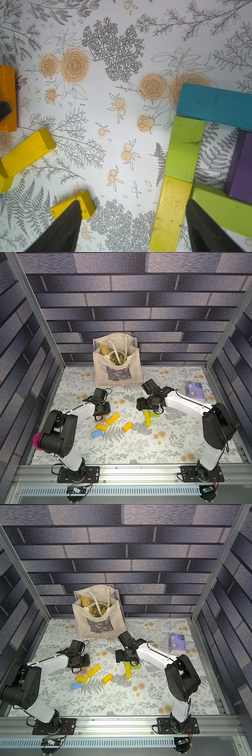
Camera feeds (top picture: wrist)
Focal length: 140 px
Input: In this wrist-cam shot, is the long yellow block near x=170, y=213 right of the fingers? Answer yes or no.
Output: yes
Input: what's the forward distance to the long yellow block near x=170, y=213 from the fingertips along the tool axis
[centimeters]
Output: That'd be 3.6 cm.
